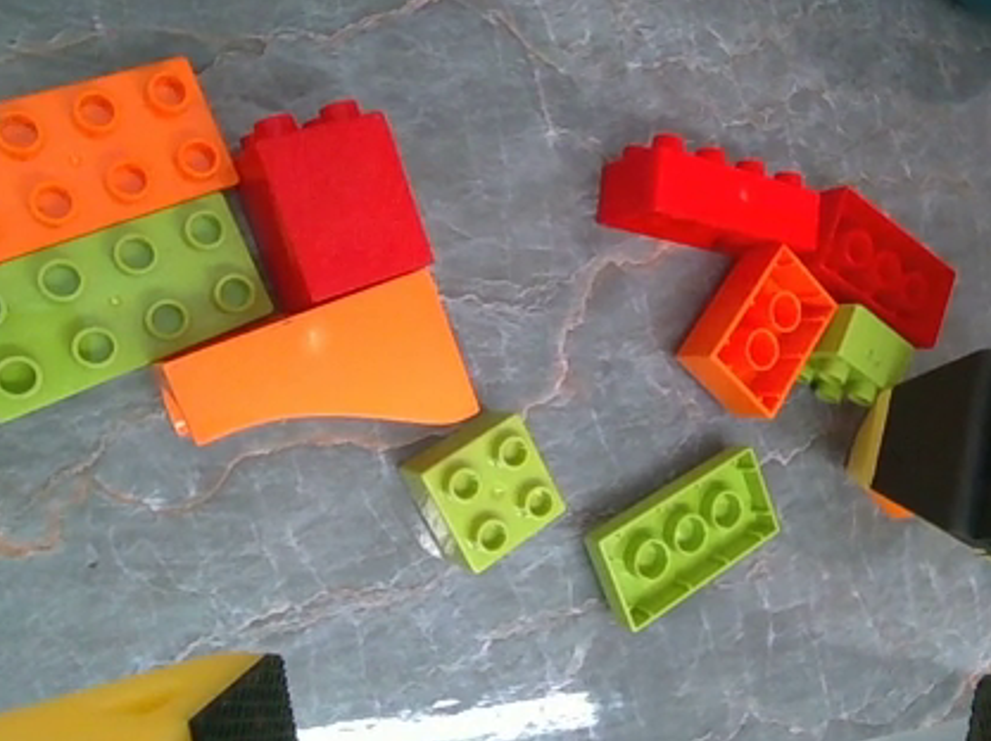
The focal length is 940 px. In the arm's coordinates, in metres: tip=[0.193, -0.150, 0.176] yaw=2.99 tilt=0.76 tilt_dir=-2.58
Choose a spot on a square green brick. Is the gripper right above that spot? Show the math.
Square green brick: pixel (483, 488)
Going straight down, the gripper lands at: (247, 509)
Error right in the picture: about 0.054 m
Error up in the picture: about 0.003 m
Picture right, in the arm's axes = (cos(yaw), sin(yaw)) = (cos(2.99), sin(2.99)) = (-0.989, 0.151)
Picture up, in the arm's axes = (-sin(yaw), cos(yaw)) = (-0.151, -0.989)
Move = error right * picture right + error up * picture up = 0.054 * (-0.989, 0.151) + 0.003 * (-0.151, -0.989) = (-0.054, 0.005) m
Target = tip + move = (0.193, -0.150) + (-0.054, 0.005) = (0.139, -0.145) m
Distance to move = sqrt((-0.054)^2 + 0.005^2) = 0.054 m
Lined up (within 0.02 m)? 0.054 >= 0.02, so no
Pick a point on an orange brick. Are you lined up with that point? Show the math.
Orange brick: pixel (3, 179)
Going straight down, the gripper lands at: (247, 509)
Error right in the picture: about -0.052 m
Error up in the picture: about 0.077 m
Picture right, in the arm's axes = (cos(yaw), sin(yaw)) = (cos(2.99), sin(2.99)) = (-0.989, 0.151)
Picture up, in the arm's axes = (-sin(yaw), cos(yaw)) = (-0.151, -0.989)
Move = error right * picture right + error up * picture up = -0.052 * (-0.989, 0.151) + 0.077 * (-0.151, -0.989) = (0.040, -0.084) m
Target = tip + move = (0.193, -0.150) + (0.040, -0.084) = (0.233, -0.234) m
Distance to move = sqrt(0.040^2 + (-0.084)^2) = 0.093 m
Lined up (within 0.02 m)? 0.093 >= 0.02, so no
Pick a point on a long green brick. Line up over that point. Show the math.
Long green brick: pixel (46, 326)
Going straight down, the gripper lands at: (247, 509)
Error right in the picture: about -0.044 m
Error up in the picture: about 0.045 m
Picture right, in the arm's axes = (cos(yaw), sin(yaw)) = (cos(2.99), sin(2.99)) = (-0.989, 0.151)
Picture up, in the arm's axes = (-sin(yaw), cos(yaw)) = (-0.151, -0.989)
Move = error right * picture right + error up * picture up = -0.044 * (-0.989, 0.151) + 0.045 * (-0.151, -0.989) = (0.037, -0.051) m
Target = tip + move = (0.193, -0.150) + (0.037, -0.051) = (0.230, -0.201) m
Distance to move = sqrt(0.037^2 + (-0.051)^2) = 0.063 m
Lined up to begin with (within 0.02 m)? 0.063 >= 0.02, so no
